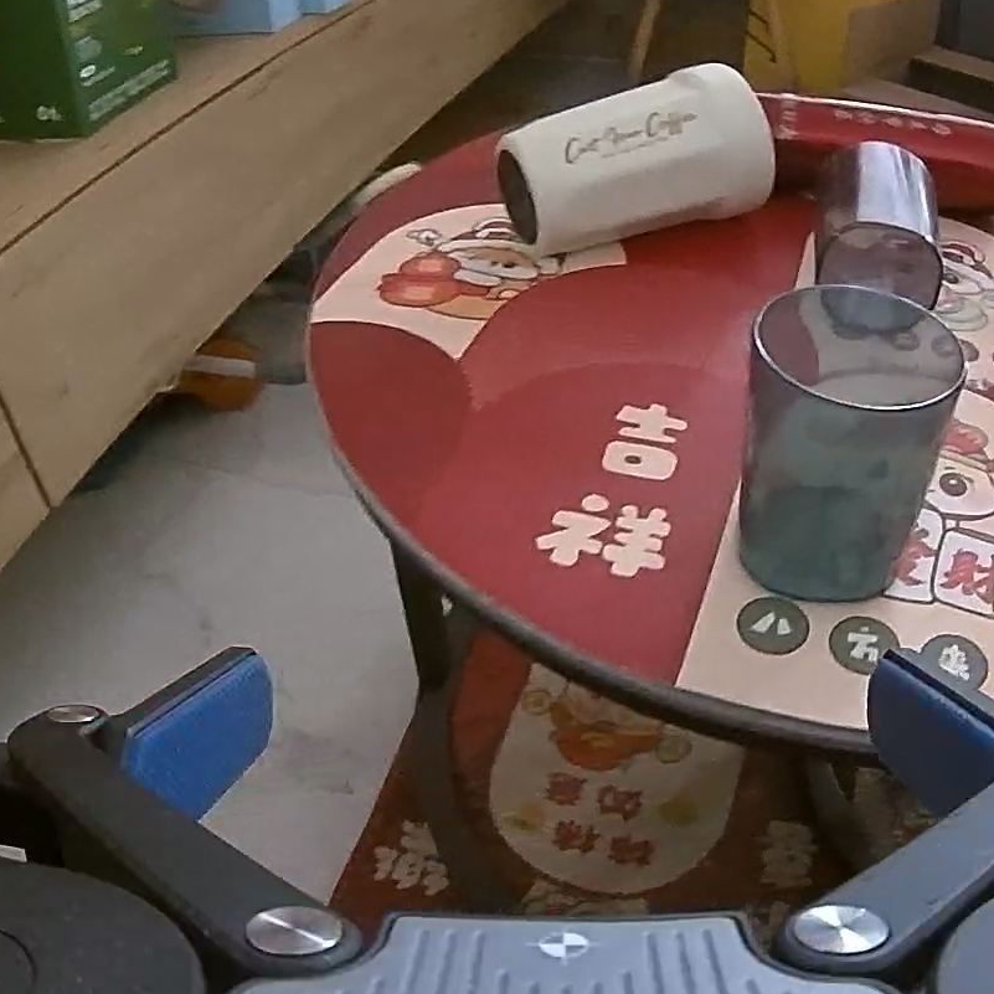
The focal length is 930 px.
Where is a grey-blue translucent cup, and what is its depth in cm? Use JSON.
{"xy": [843, 444], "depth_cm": 26.3}
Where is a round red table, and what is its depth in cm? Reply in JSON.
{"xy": [458, 454], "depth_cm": 37.1}
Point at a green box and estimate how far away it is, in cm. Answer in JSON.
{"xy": [66, 20], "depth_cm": 61.9}
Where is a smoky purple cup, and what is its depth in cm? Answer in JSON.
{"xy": [880, 227], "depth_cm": 39.8}
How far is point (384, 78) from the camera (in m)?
1.109
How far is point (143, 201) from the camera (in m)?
0.728
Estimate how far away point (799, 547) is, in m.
0.295
